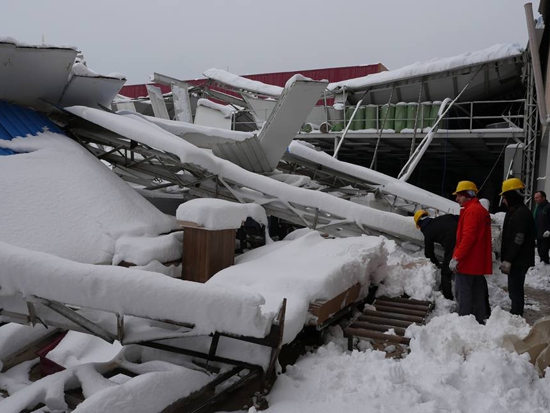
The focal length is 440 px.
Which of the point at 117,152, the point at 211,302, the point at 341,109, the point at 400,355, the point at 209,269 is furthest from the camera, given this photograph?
the point at 341,109

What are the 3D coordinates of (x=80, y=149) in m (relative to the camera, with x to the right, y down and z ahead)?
(-3.00, -0.88, 6.87)

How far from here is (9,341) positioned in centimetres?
394

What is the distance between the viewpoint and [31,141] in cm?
653

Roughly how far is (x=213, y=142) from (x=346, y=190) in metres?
3.26

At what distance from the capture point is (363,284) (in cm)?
497

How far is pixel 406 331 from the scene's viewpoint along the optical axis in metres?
3.82

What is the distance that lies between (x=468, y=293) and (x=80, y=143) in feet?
23.0

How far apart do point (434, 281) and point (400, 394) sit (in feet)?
8.51

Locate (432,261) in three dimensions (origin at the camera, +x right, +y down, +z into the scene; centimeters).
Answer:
(208, 73, 573)

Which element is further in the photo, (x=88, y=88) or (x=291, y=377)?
(x=88, y=88)

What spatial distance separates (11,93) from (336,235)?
568 cm

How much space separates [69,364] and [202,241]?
6.33 feet

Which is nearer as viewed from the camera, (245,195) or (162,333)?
(162,333)

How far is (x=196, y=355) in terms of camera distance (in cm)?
322

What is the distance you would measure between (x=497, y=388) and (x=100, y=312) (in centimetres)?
286

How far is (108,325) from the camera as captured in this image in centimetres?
323

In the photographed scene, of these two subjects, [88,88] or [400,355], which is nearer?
[400,355]

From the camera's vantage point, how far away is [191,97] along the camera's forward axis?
17975 millimetres

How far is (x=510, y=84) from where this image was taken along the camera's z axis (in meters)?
14.3

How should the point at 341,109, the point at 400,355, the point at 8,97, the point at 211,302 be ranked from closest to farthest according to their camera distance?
the point at 211,302 < the point at 400,355 < the point at 8,97 < the point at 341,109

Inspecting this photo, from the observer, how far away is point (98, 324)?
127 inches

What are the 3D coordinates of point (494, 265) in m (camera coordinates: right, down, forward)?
(3.80, 1.02, 7.50)
